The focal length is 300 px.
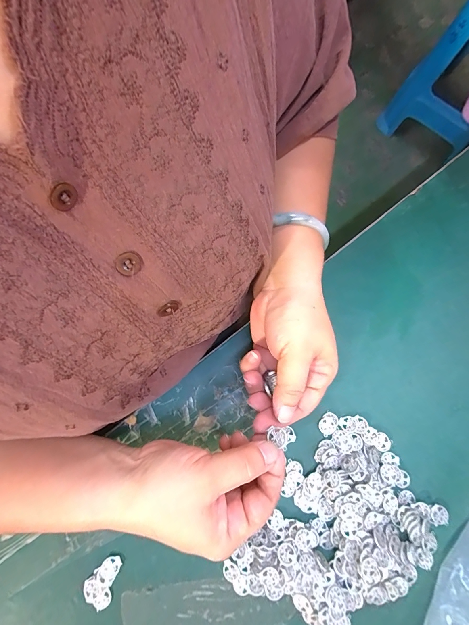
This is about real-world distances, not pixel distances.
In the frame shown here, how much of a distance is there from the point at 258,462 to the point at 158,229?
6.25 inches

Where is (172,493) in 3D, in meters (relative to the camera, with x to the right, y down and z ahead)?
(-0.036, 0.106, 0.173)

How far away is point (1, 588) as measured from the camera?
24.9 cm

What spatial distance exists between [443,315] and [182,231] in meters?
0.286

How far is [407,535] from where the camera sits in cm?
25.6

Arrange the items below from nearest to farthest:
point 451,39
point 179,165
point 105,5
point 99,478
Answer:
point 105,5 < point 179,165 < point 99,478 < point 451,39

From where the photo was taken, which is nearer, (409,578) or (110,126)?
(110,126)

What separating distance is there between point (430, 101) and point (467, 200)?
3.367 feet

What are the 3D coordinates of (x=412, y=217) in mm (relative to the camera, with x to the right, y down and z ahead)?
(197, -105, 326)

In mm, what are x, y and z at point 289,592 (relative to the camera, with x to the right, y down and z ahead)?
(45, 232, 244)

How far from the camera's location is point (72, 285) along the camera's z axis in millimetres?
152

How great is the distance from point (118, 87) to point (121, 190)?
0.134ft

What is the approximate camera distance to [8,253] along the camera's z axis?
5.27 inches

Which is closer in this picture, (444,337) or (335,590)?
(335,590)

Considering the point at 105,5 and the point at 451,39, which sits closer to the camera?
the point at 105,5

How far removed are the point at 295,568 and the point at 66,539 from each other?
19.6cm

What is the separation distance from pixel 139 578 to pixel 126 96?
34.3 cm

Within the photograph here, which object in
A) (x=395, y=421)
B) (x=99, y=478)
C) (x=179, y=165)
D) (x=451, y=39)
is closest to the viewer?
(x=179, y=165)

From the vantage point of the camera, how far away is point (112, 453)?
8.28 inches

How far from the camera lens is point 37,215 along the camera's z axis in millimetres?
135

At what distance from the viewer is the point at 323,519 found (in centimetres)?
25.9

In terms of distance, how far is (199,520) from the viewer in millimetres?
174

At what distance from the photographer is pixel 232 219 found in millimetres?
176
